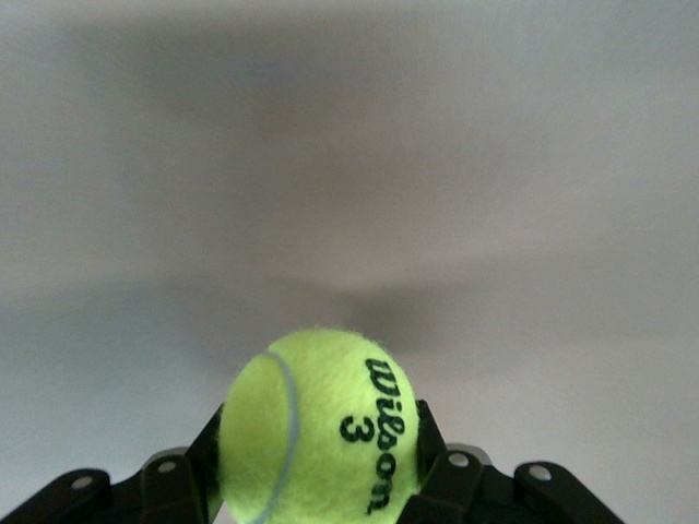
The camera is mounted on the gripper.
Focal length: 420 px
[request] the depth at the spot at pixel column 625, row 427? [millimeters] Just the number.
[reply] 228
[request] Camera-to-ball at column 320, row 421 range? [millimeters] Just the number.
[reply] 111
[request] Out of the spot at pixel column 180, row 19 and the spot at pixel column 607, row 193, which one is the farther away?
[reply] spot at pixel column 607, row 193
[request] How far from the camera would you say the spot at pixel column 534, row 150 is? [millimeters] Just the number.
[reply] 152
[request] Tell me the distance from the camera to the spot at pixel column 165, row 173. [millimeters] Just the number.
[reply] 161
